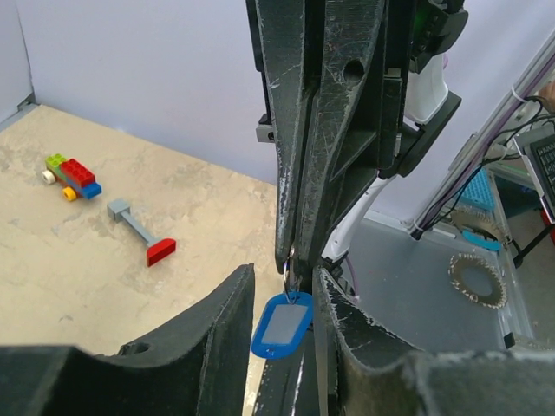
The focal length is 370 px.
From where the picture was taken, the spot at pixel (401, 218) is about 38.1 inches away.
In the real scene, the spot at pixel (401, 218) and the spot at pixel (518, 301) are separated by 13.8 inches, point to point.
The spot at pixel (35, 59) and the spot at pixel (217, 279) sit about 27.1 inches from each other.
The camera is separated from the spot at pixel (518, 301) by 34.7 inches.
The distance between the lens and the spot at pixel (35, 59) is 35.9 inches.
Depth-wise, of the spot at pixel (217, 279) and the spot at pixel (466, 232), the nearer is the spot at pixel (217, 279).
